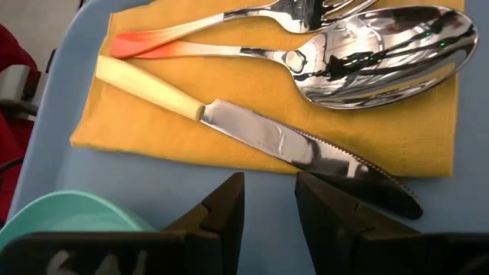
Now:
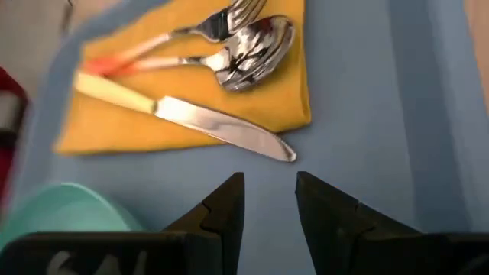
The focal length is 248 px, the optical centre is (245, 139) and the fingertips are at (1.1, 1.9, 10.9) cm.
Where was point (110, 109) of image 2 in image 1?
[141, 103]
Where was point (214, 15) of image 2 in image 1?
out of view
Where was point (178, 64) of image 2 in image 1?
[239, 56]
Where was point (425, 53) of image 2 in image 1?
out of view
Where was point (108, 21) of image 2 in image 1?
out of view
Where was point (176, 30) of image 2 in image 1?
[237, 9]
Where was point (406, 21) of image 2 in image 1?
out of view
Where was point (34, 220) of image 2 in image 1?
[36, 224]
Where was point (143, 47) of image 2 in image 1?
[187, 27]
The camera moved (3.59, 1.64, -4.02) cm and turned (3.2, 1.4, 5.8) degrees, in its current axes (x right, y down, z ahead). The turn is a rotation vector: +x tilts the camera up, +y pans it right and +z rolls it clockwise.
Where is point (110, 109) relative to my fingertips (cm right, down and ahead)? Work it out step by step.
Match in image 1: (141, 103)
Lens distortion: small
Without the rotation = (141, 103) rotated by (-3.2, -1.4, -5.8) degrees = (132, 128)
Shift in x = 132 - 110 = 22 px
Pixels from centre = 132 - 245 = -113 px
Depth = (focal length * move right - pixels from centre * move ahead) / shift = (248 * 3.59 - (-113) * (-4.02)) / 22 = (890.32 - 454.26) / 22 = 436.06 / 22 = 19.8 cm
Right of the camera = (x - centre x) * depth / focal length = (110 - 245) * 19.8 / 248 = -10.8 cm
Down from the camera = (y - centre y) * depth / focal length = (109 - 139) * 19.8 / 248 = -2.4 cm
Offset = (right, down, depth) - fingertips = (-10.8, -2.4, 19.8) - (1.1, 1.9, 10.9) = (-11.9, -4.3, 8.9) cm
Between the fingers? no
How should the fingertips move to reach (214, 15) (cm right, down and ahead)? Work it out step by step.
Match in image 1: out of view, so can't triangulate
Depth ~ 16.0 cm
Right of the camera = (x - centre x) * depth / focal length = (214 - 245) * 16.0 / 248 = -2.0 cm
Down from the camera = (y - centre y) * depth / focal length = (15 - 139) * 16.0 / 248 = -8.0 cm
Offset = (right, down, depth) - fingertips = (-2.0, -8.0, 16.0) - (1.1, 1.9, 10.9) = (-3.1, -9.9, 5.1) cm
Between the fingers? no
